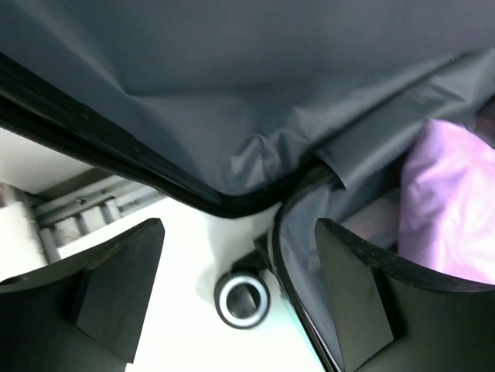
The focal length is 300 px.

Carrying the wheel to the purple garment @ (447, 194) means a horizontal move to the right in the frame.
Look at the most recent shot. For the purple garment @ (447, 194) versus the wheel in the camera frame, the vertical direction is up.
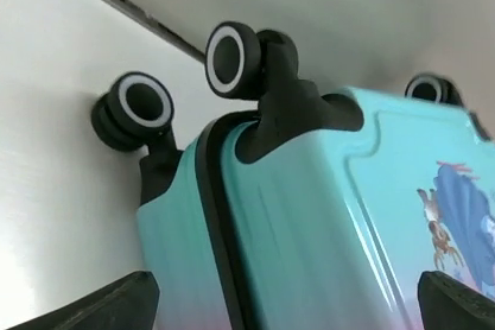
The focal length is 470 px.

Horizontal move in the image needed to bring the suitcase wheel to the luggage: right.
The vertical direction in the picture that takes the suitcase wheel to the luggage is down.
